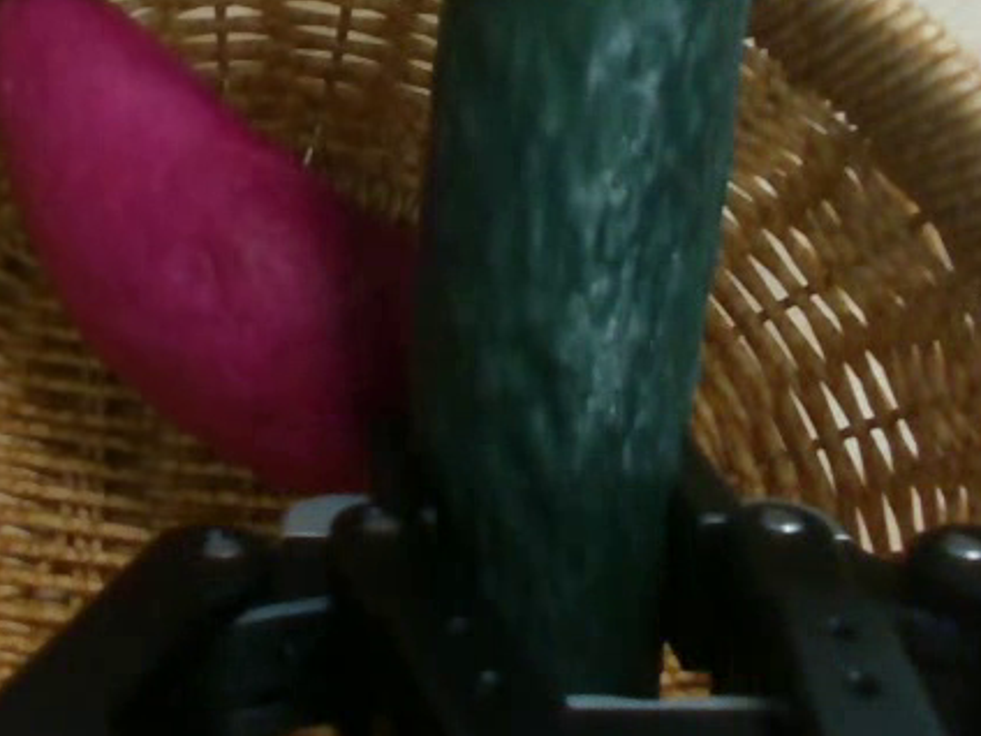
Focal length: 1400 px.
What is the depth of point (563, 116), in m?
0.140
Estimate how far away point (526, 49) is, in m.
0.141
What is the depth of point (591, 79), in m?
0.139
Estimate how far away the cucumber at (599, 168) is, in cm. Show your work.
Actual size ≈ 3.1 cm
Edges: (431, 142), (726, 189)
Size in pixels = √((726 − 431)² + (189 − 142)²) = 299 px
Depth = focal length × actual size ÷ size in pixels = 1400 × 3.1 ÷ 299 = 14.5 cm
